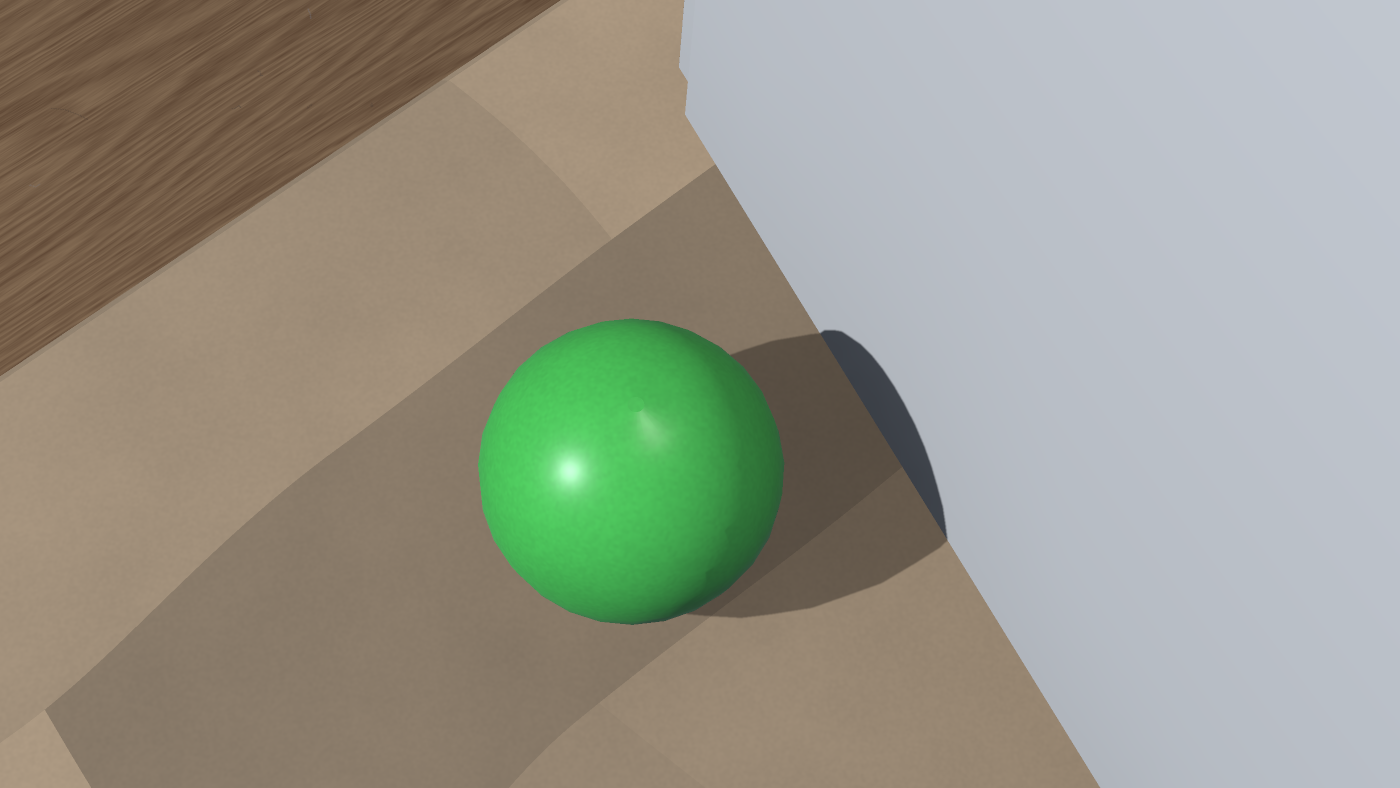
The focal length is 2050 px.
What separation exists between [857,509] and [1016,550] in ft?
0.11

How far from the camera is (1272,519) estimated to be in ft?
0.71

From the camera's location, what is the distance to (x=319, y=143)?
1.08 metres

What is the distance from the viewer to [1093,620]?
271mm

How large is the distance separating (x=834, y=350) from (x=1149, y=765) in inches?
3.28

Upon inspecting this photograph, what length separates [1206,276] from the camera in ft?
0.68

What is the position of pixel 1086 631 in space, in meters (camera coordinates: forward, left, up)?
(0.275, -0.052, -0.032)

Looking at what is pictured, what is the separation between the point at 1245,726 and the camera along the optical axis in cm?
24.2

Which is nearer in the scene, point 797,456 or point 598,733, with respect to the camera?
point 598,733

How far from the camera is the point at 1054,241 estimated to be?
235 mm

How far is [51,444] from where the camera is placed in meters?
0.31

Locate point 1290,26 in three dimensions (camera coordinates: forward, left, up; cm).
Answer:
(17.7, -5.1, 3.2)

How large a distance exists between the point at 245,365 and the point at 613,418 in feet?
0.25

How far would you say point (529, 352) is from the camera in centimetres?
32.0

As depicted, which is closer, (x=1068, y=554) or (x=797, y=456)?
(x=1068, y=554)

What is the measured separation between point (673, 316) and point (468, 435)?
0.04 meters

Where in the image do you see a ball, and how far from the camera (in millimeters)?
(631, 471), 267 millimeters

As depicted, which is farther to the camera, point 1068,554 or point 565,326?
point 565,326
